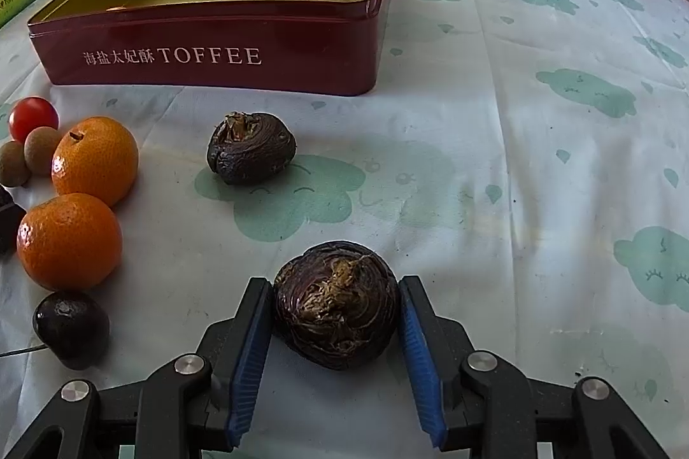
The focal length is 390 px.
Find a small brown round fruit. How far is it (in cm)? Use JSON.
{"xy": [337, 296], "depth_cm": 10.3}
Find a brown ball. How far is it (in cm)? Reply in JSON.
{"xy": [40, 146], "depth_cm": 15.7}
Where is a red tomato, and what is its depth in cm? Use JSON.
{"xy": [33, 112], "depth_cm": 16.6}
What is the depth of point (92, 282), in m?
0.116
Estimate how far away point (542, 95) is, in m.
0.196
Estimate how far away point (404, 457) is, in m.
0.095
